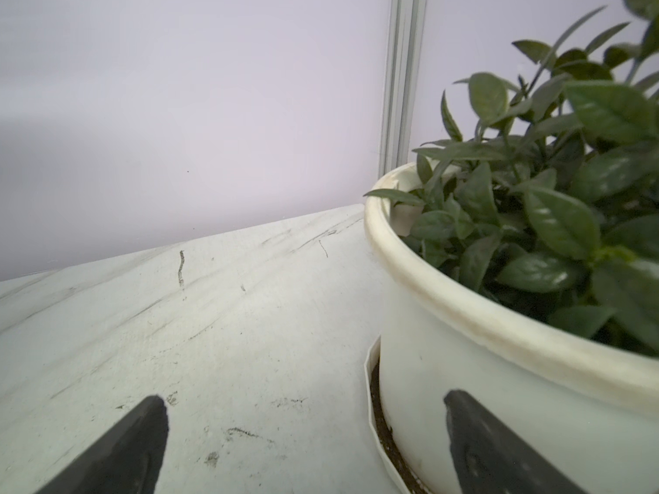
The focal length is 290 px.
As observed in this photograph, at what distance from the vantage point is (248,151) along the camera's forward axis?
0.39 m

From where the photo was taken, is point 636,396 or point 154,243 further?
point 154,243

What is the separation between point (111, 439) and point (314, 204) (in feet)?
1.36

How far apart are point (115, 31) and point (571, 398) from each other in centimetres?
42.2

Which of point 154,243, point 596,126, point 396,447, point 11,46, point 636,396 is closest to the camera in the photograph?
point 636,396

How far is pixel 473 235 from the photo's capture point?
0.398ft

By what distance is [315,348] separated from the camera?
25.4cm

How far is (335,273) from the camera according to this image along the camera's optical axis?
33.6 centimetres

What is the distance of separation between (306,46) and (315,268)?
257 millimetres

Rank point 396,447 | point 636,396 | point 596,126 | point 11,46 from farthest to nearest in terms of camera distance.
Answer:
1. point 11,46
2. point 396,447
3. point 596,126
4. point 636,396

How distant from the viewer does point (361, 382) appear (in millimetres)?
230

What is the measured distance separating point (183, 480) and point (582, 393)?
20.3cm

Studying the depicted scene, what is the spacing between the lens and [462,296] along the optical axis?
0.09 metres

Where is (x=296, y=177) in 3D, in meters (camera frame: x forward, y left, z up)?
(0.436, 0.052, 0.098)

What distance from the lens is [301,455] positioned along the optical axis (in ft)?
0.62

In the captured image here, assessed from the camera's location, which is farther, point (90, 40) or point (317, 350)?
point (90, 40)

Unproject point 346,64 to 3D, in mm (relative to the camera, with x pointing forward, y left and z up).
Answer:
(388, -21, 228)

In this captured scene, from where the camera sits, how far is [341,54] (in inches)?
14.95

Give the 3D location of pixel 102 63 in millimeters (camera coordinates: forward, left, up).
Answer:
(284, 241, 182)

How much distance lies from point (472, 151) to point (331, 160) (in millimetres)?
337

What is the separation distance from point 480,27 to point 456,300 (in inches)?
15.20

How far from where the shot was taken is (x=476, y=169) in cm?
12.6

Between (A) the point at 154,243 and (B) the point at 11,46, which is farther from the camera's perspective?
(A) the point at 154,243
